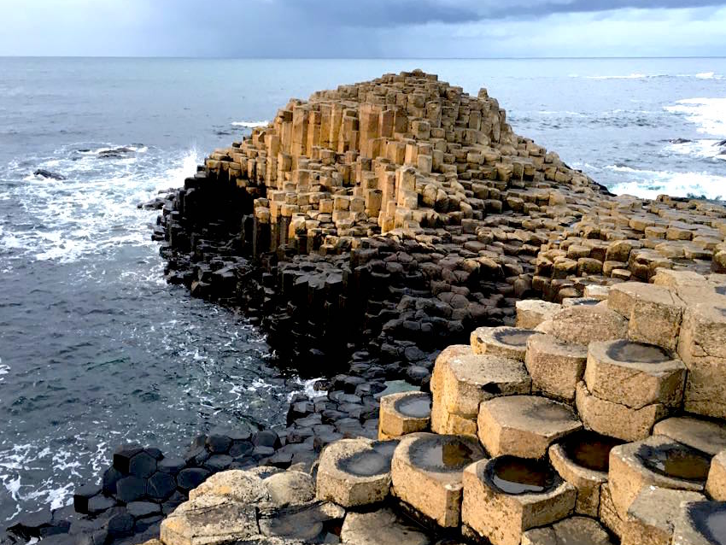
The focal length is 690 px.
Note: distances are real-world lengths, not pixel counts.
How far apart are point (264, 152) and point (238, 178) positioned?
1461mm

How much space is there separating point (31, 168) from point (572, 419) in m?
42.4

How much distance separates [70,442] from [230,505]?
766cm

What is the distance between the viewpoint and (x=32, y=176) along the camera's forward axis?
38713 millimetres

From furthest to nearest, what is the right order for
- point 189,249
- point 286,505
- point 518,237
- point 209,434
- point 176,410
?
point 189,249 > point 518,237 > point 176,410 > point 209,434 > point 286,505

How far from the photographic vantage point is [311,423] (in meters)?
11.7

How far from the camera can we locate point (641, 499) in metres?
4.70

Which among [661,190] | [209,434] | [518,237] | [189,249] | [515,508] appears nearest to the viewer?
[515,508]

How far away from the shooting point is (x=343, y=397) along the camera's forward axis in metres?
12.4

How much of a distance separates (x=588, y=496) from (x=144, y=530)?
230 inches

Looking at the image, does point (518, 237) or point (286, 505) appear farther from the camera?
point (518, 237)

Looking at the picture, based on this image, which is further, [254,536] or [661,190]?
[661,190]

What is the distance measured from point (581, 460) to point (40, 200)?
3220 centimetres

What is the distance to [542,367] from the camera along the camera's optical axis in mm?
6453

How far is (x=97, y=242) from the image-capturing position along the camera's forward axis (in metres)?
25.5

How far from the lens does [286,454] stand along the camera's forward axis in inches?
414

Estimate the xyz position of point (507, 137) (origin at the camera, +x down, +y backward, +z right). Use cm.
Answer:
(-513, -2649, 552)

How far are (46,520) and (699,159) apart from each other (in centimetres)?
4922

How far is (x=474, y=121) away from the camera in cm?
2524

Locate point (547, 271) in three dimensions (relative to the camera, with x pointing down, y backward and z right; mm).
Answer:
(-28, -15093, 4000)

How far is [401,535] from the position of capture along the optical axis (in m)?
5.90

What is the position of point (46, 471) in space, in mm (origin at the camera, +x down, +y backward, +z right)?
(3370, -11714, -5371)

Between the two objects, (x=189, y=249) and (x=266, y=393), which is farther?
(x=189, y=249)
